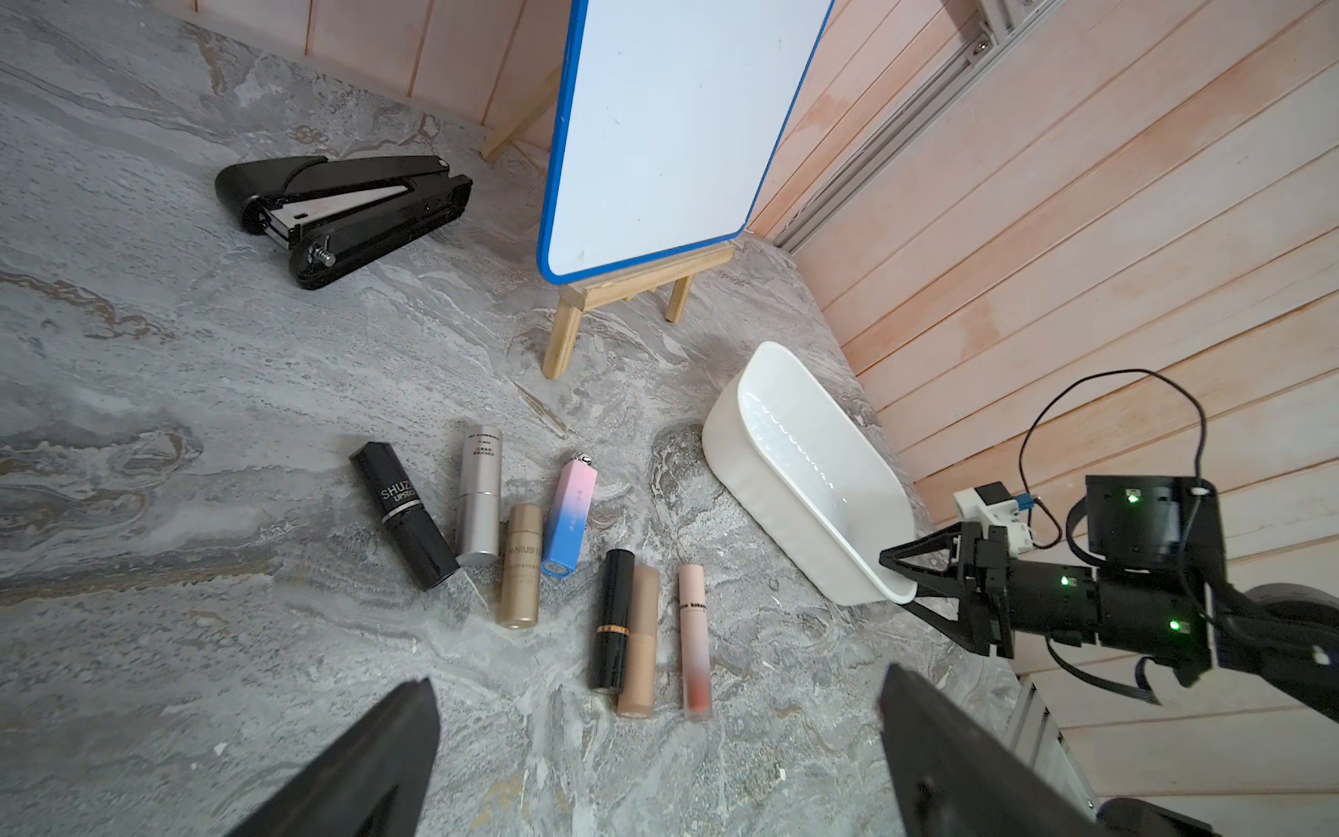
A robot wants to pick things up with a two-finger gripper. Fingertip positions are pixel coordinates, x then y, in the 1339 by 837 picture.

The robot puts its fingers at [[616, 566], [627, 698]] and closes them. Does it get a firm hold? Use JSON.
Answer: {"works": false, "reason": "too_narrow"}

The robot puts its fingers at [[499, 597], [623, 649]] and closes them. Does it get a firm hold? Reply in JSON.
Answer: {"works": false, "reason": "finger_hits_object"}

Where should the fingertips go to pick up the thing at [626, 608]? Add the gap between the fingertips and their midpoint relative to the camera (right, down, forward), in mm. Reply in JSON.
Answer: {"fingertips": [[569, 626], [667, 631]], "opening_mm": 72, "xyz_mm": [-22, 117, 293]}

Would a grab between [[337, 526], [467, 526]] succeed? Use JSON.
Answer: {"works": false, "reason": "blocked"}

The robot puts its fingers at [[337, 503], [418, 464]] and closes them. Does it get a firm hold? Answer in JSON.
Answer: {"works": true}

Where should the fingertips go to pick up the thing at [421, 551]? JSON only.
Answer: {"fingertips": [[358, 539], [436, 501]]}

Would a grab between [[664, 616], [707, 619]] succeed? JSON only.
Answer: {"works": true}

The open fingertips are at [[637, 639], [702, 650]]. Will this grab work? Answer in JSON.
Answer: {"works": false, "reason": "blocked"}

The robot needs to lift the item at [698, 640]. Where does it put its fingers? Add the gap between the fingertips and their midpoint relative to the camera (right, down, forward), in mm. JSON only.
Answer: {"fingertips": [[662, 651], [712, 640]], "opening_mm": 46, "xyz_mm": [21, 138, 318]}

